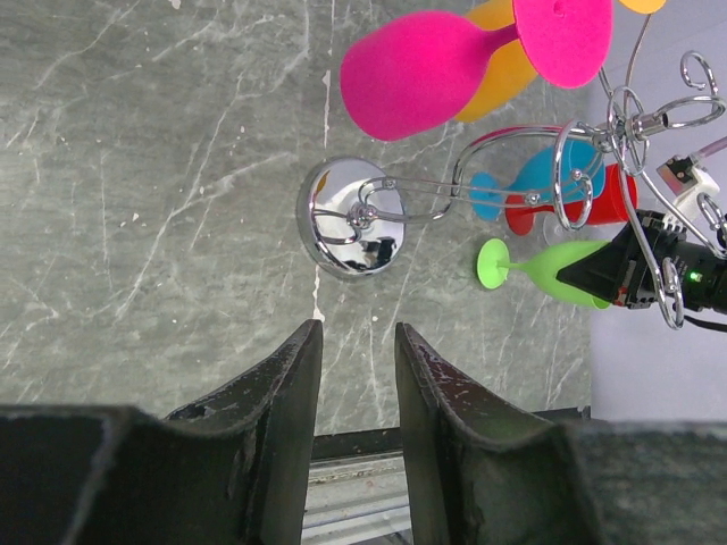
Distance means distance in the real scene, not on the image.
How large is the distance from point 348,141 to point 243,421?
20.07 inches

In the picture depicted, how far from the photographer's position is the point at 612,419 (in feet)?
2.698

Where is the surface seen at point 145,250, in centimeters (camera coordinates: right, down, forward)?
(-19.8, -2.3, 40.4)

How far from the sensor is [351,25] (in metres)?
0.561

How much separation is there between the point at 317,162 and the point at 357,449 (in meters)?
0.339

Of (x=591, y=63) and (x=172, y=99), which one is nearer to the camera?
(x=591, y=63)

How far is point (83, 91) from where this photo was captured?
1.260 ft

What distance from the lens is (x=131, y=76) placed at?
0.407 metres

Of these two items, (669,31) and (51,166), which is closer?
(51,166)

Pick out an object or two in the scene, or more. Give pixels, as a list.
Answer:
- blue glass (546, 181)
- red glass (612, 199)
- green glass (542, 267)

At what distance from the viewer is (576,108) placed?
0.874 metres

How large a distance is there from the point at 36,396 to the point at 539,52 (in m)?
0.423

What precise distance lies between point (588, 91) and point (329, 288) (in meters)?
0.756

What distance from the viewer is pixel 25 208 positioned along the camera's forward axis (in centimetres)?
35.4

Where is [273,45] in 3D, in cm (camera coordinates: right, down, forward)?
(-10.0, -25.8, 49.5)

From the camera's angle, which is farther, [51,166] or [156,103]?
[156,103]

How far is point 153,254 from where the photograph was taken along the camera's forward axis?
40.7 centimetres

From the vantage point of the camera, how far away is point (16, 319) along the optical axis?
346mm
